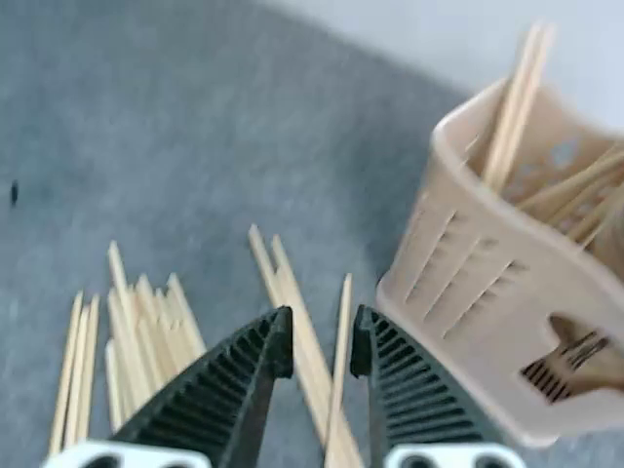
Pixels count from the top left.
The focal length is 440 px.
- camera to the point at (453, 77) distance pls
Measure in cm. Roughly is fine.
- About 44 centimeters
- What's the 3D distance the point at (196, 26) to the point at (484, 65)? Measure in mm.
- About 288 millimeters
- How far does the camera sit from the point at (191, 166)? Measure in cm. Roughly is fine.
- About 35 centimeters
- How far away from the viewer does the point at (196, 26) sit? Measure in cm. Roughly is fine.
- About 45 centimeters
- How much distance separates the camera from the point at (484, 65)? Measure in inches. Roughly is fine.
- About 16 inches
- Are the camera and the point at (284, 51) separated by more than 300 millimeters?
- Yes
